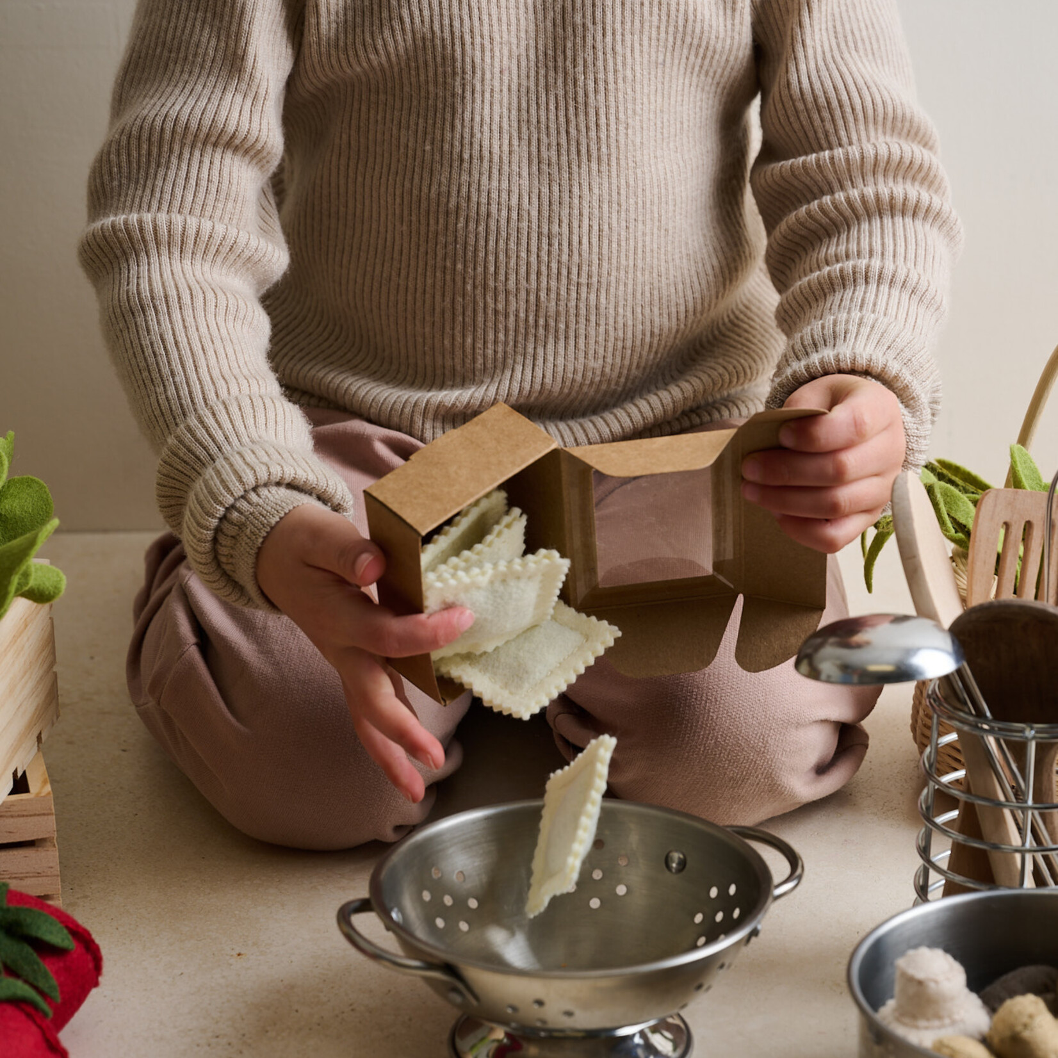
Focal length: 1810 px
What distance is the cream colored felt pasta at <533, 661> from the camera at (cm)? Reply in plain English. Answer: Roughly 77.4 cm from the viewpoint.
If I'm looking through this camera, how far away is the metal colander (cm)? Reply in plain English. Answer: The camera is 77.5 cm from the metal colander.
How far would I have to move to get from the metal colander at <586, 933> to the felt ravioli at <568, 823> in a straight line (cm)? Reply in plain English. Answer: My estimate is 6.1 cm.
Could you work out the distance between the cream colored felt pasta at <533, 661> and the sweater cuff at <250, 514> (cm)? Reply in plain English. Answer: 14.6 cm
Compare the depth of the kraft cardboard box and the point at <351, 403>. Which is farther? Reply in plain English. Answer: My answer is the point at <351, 403>.
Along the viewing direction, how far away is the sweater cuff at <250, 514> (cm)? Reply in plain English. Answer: I'd say 81.0 cm.
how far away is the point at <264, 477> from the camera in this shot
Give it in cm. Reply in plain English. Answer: Around 81.4 cm.
